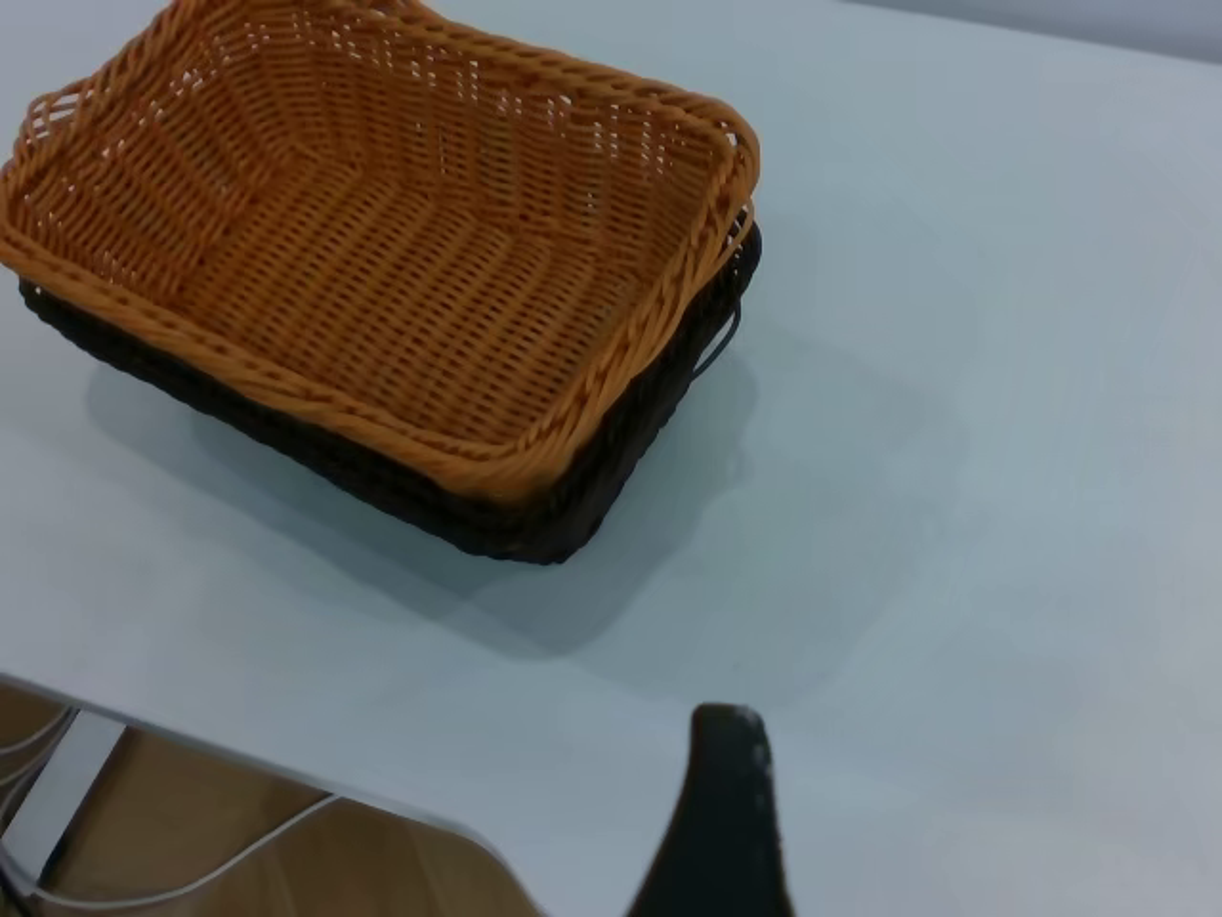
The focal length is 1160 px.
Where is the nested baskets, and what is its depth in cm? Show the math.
Position in the image: (380, 268)
Opposite edges: (83, 78), (697, 377)
Size in the image = √((697 − 83)² + (377 − 78)²) = 683 px
Actual size ≈ 31.1 cm
Depth = focal length × actual size ÷ size in the image = 1160 × 31.1 ÷ 683 = 52.8 cm
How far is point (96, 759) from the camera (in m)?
1.407
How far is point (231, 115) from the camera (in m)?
0.587
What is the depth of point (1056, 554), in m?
0.522
